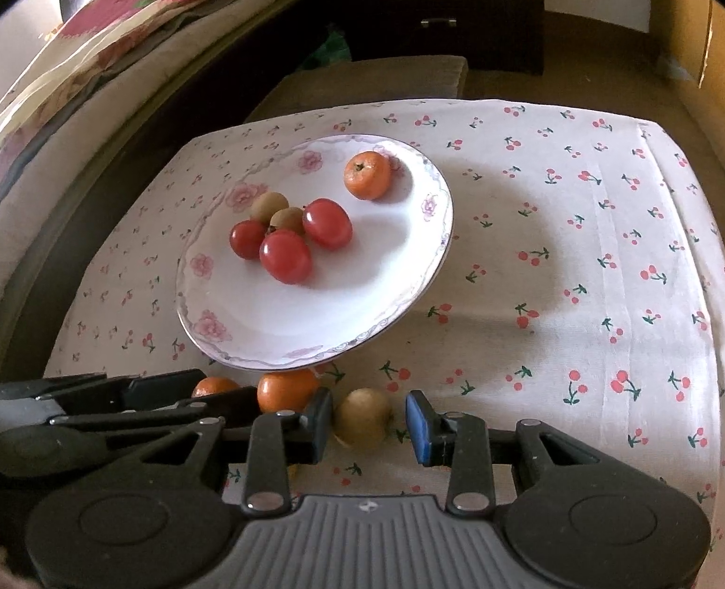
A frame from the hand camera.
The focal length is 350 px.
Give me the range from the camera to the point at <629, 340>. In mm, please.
~148 mm
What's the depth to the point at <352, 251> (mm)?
~222 mm
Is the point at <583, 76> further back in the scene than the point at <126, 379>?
yes
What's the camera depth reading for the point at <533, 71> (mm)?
~737 mm
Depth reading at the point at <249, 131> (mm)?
~371 mm
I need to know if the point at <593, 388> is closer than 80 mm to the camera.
no
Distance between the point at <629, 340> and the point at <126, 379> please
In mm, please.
~277 mm
